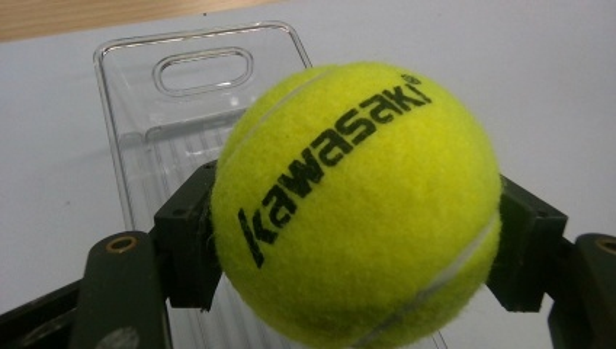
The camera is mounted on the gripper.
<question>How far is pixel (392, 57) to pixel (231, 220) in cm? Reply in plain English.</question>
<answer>distance from pixel (392, 57) to pixel (231, 220) is roughly 27.1 cm</answer>
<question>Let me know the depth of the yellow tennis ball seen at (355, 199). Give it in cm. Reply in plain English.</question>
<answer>The depth of the yellow tennis ball seen at (355, 199) is 5.2 cm.</answer>
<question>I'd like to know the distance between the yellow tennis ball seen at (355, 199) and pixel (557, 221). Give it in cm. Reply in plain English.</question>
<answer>Pixel (557, 221) lies at a distance from the yellow tennis ball seen at (355, 199) of about 5.3 cm.</answer>
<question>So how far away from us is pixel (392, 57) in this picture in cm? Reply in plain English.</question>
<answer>From the lens, pixel (392, 57) is about 29.0 cm away.</answer>
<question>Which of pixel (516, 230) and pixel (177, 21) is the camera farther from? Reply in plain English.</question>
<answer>Given pixel (516, 230) and pixel (177, 21), the farther one from the lens is pixel (177, 21).</answer>
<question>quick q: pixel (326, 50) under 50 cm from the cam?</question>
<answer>yes</answer>
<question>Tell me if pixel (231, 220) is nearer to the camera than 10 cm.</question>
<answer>yes</answer>
